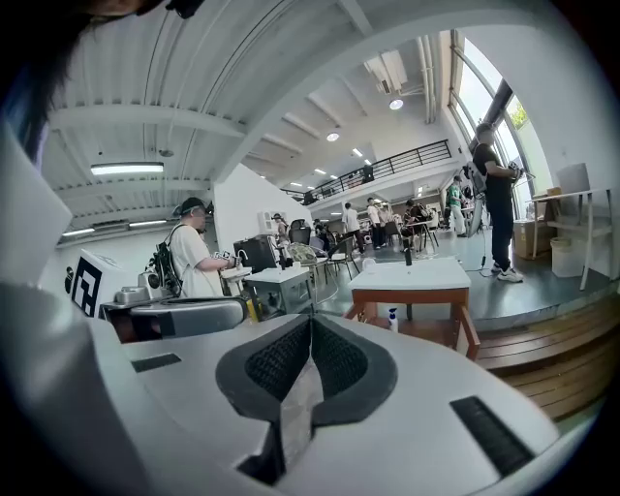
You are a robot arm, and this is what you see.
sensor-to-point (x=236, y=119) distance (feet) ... 5.2
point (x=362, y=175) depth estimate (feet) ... 20.9
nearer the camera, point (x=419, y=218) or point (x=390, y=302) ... point (x=390, y=302)
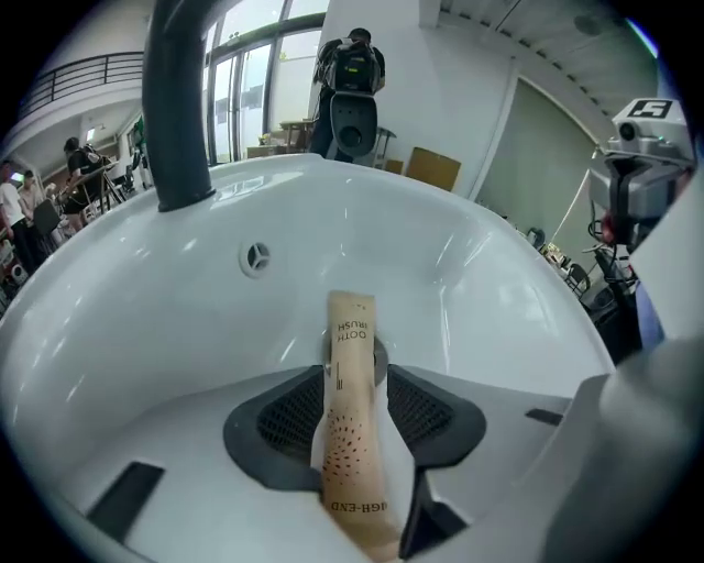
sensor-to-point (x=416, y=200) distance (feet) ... 0.7
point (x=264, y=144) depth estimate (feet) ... 5.6
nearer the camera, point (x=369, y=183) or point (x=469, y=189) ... point (x=369, y=183)
